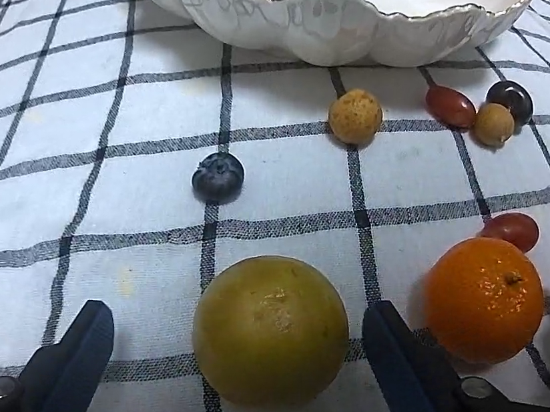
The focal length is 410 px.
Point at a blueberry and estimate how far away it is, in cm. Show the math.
Position in the image: (217, 177)
Edge pixels: (192, 177), (243, 177)
Size in pixels = 243 − 192 = 51 px
Physical size ≈ 2.1 cm
Depth = focal length × physical size / size in pixels = 410 × 2.1 / 51 = 16.9 cm
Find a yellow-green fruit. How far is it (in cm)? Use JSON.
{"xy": [269, 318], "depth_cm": 10.1}
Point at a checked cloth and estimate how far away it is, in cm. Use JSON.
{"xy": [66, 123], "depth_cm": 20.6}
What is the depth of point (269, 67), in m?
0.228
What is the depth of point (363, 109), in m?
0.175
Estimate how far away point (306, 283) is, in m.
0.109
